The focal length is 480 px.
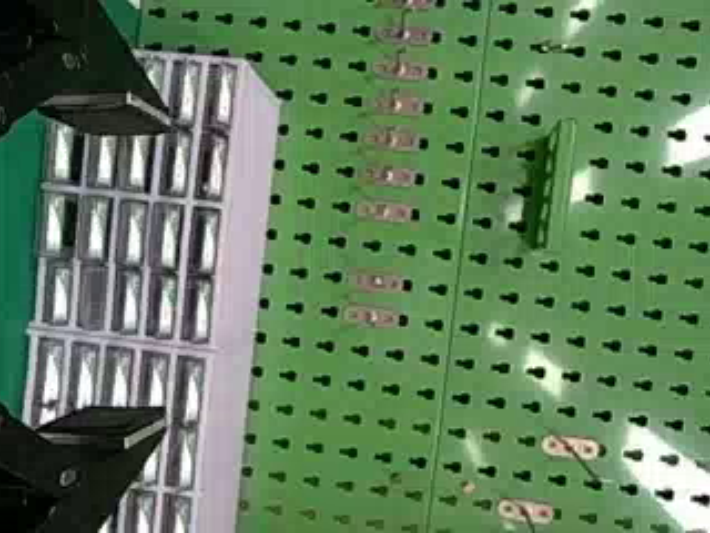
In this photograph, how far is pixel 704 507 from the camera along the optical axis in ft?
1.833

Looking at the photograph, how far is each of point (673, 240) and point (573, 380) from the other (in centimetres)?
21.4

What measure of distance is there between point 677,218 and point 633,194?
62 millimetres

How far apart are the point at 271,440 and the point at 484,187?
429 millimetres

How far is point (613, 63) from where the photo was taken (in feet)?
1.891

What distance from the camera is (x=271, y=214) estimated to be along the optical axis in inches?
24.68

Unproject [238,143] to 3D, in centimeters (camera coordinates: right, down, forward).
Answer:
(-12.6, -13.4, 53.1)

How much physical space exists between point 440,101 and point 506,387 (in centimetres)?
37.3

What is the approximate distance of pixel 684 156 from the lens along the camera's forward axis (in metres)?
0.566

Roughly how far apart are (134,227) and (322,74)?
30.0 centimetres

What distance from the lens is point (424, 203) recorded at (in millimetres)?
606

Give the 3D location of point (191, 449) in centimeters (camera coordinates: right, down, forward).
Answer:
(-17.7, 20.0, 52.9)

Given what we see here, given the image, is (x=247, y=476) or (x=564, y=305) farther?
(x=247, y=476)

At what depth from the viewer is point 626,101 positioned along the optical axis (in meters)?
0.575

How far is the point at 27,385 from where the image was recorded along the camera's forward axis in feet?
1.739

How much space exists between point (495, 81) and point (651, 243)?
0.281 metres

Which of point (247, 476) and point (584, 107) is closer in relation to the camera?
point (584, 107)

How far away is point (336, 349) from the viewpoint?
2.037 feet

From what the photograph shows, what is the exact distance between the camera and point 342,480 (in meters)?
0.618

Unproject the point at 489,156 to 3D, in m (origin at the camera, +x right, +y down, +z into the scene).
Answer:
(0.169, -0.139, 0.596)
